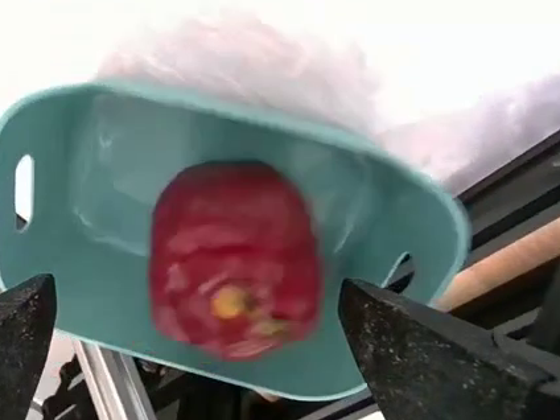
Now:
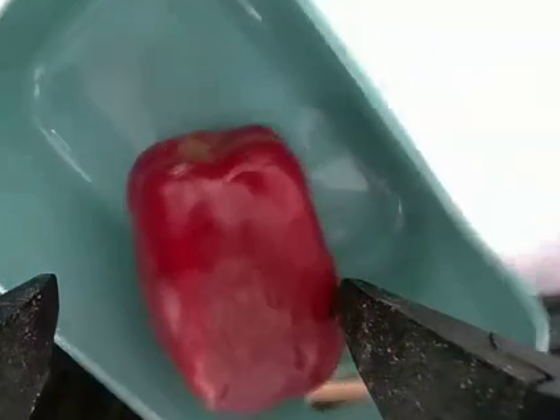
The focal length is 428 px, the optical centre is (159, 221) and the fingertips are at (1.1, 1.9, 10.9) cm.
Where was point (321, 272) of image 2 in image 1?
[306, 249]
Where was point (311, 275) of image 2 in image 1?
[295, 247]
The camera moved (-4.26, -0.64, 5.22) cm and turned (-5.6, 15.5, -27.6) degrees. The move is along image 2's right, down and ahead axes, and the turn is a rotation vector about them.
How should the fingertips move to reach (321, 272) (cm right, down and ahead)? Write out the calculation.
Same point in image 1: (306, 249)
Lens distortion: small
Corrected for the turn = (306, 249) rotated by (5.6, -15.5, 27.6) degrees = (170, 243)
Disparity in x = 170 - 321 = -151 px
Pixels from centre = 170 - 159 = 11 px
Depth = (focal length × move right - pixels from centre × move ahead) / disparity = (428 × (-4.26) - 11 × 5.22) / (-151) = (-1823.28 - 57.42) / (-151) = -1880.7 / (-151) = 12.5 cm
Right of the camera = (x - centre x) × depth / focal length = (321 - 159) × 12.5 / 428 = 4.7 cm
Down from the camera = (y - centre y) × depth / focal length = (272 - 221) × 12.5 / 428 = 1.5 cm
Offset = (right, down, depth) - fingertips = (4.7, 1.5, 12.5) - (1.1, 1.9, 10.9) = (3.6, -0.4, 1.6) cm
Between the fingers? no
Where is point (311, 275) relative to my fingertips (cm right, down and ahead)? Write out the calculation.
Same point in image 1: (295, 247)
Lens distortion: small
Corrected for the turn = (295, 247) rotated by (5.6, -15.5, 27.6) degrees = (162, 237)
Disparity in x = 162 - 311 = -149 px
Pixels from centre = 162 - 159 = 3 px
Depth = (focal length × move right - pixels from centre × move ahead) / disparity = (428 × (-4.26) - 3 × 5.22) / (-149) = (-1823.28 - 15.66) / (-149) = -1838.94 / (-149) = 12.3 cm
Right of the camera = (x - centre x) × depth / focal length = (311 - 159) × 12.3 / 428 = 4.4 cm
Down from the camera = (y - centre y) × depth / focal length = (275 - 221) × 12.3 / 428 = 1.6 cm
Offset = (right, down, depth) - fingertips = (4.4, 1.6, 12.3) - (1.1, 1.9, 10.9) = (3.3, -0.3, 1.4) cm
Between the fingers? maybe
